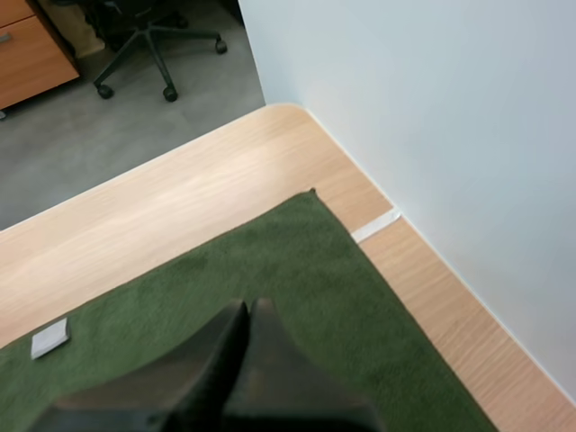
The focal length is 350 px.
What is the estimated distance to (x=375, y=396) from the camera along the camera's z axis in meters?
0.26

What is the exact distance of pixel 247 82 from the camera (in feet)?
5.20

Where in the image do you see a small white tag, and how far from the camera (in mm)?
[49,337], 316 mm

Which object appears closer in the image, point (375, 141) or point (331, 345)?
point (331, 345)

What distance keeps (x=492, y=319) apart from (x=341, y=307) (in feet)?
0.40

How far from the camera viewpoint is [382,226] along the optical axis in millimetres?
334

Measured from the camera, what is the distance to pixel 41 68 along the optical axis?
5.406 ft

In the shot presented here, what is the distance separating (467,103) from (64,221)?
16.23 inches

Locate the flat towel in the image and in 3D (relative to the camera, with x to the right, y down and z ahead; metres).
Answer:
[297,261], at (0.005, 0.039, 0.322)

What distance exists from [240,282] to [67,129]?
1708mm

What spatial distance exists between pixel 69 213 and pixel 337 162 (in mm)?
309

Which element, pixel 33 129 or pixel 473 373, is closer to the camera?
pixel 473 373

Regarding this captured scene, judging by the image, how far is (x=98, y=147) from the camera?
4.984 feet

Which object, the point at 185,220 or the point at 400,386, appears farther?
the point at 185,220

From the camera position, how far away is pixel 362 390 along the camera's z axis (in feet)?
0.86

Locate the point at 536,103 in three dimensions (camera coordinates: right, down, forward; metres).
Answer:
(0.111, -0.053, 0.157)

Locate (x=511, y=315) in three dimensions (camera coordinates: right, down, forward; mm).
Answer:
(164, 72, 258)

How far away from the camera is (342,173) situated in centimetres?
37.3

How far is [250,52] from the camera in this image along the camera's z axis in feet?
5.57
